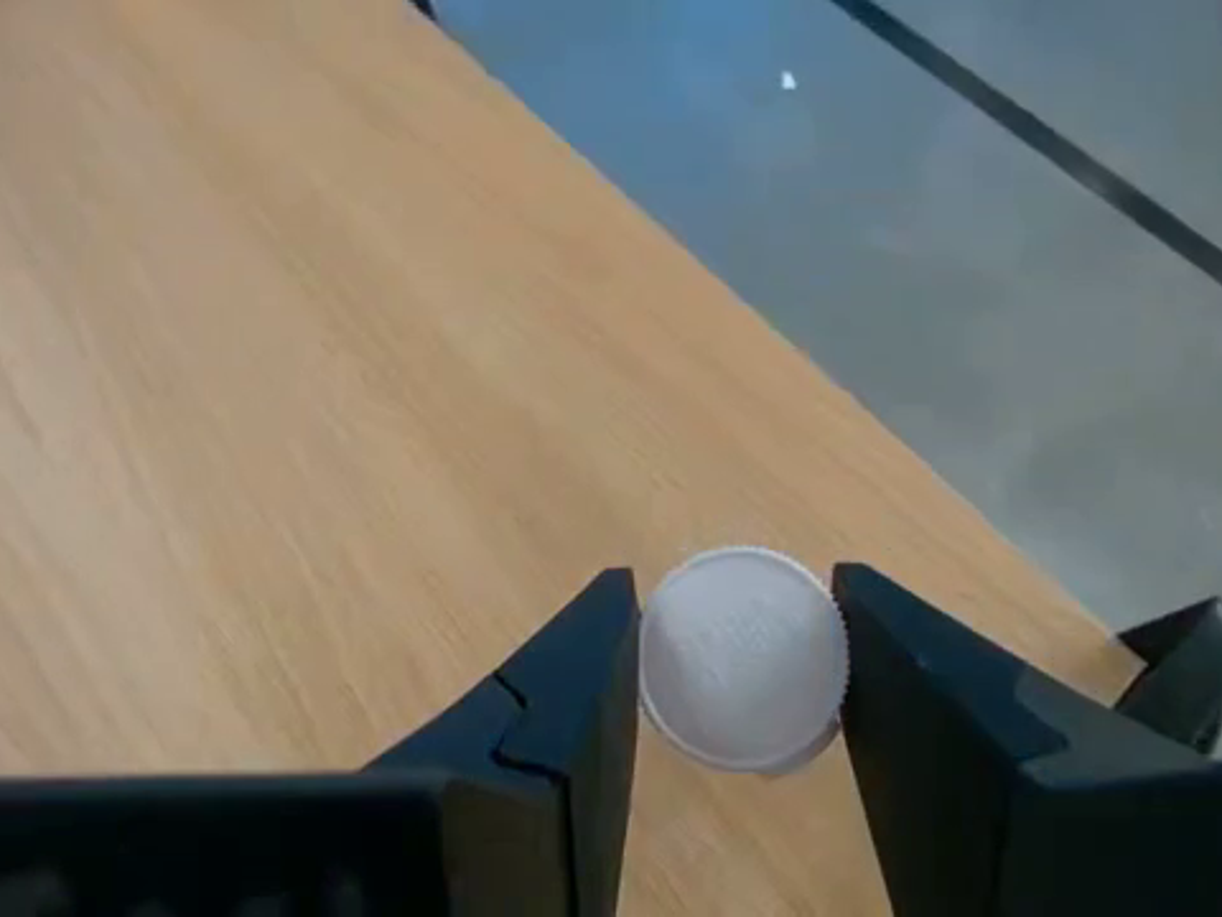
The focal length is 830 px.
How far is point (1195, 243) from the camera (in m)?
1.509
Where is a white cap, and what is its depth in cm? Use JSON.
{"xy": [744, 658], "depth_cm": 9.6}
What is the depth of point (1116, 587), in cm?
122.1
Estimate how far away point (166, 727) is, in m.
0.158
